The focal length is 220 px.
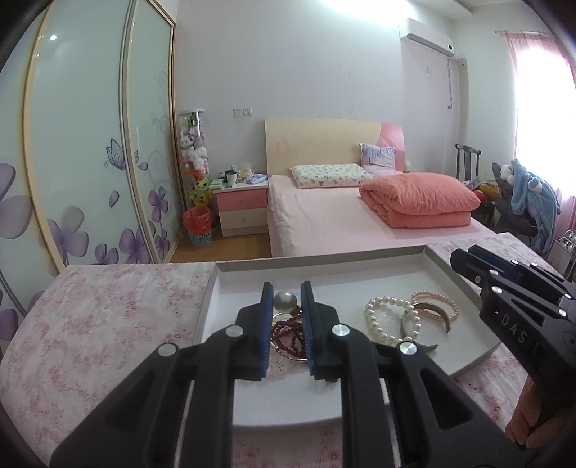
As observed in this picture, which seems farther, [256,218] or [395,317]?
[256,218]

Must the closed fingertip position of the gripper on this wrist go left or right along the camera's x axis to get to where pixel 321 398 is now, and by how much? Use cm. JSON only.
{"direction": "right", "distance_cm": 3.0}

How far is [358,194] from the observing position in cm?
157.6

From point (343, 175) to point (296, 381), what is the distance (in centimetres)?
174.1

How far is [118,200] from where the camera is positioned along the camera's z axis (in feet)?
3.30

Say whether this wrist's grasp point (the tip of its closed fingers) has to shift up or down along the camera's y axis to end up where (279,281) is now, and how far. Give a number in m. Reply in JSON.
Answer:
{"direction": "down", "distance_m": 0.028}

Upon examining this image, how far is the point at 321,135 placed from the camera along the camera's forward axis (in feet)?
6.38

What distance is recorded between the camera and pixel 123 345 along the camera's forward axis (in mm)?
183

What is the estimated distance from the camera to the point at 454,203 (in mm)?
1006

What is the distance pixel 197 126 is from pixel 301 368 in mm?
1983

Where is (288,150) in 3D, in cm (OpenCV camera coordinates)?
(0.9, -79.0, 196.7)

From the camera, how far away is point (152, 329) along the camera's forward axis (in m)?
0.21

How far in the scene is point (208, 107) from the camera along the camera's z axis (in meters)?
1.74

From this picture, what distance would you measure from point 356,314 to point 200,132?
6.387ft

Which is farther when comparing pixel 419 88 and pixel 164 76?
pixel 419 88

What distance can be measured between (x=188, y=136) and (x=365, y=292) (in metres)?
1.93

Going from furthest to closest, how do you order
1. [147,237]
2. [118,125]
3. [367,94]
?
[367,94], [147,237], [118,125]

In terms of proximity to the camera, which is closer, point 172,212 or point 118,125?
point 118,125

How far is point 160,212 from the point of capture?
5.089ft

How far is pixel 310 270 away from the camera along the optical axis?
0.977 feet

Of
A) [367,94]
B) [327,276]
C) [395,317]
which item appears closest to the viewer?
[395,317]

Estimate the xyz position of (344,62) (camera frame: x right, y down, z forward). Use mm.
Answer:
(579, -1736, 1672)

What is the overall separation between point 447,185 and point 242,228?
164.6cm

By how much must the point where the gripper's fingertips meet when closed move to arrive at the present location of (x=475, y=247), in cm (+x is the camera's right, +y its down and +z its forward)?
(16.1, -2.4, 0.7)

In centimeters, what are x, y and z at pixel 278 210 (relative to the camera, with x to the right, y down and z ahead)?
(-5.2, -15.5, 138.1)

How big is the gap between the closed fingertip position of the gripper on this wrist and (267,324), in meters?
0.05

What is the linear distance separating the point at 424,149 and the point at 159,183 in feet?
9.37
